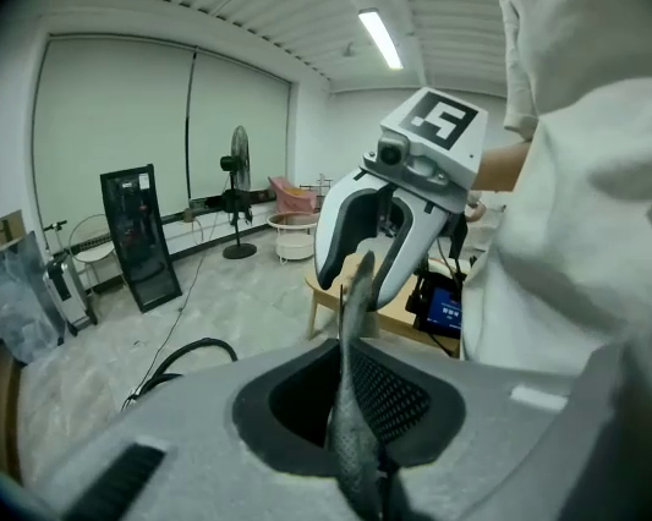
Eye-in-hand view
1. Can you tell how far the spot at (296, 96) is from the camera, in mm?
Around 2562 mm.
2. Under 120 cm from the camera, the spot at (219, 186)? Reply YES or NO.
NO.
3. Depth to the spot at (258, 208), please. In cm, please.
Around 285.1 cm.
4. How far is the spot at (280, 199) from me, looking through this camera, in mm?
Around 2718 mm.
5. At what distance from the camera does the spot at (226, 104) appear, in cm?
Around 190.2 cm.
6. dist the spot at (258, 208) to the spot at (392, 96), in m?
Around 3.264 m.
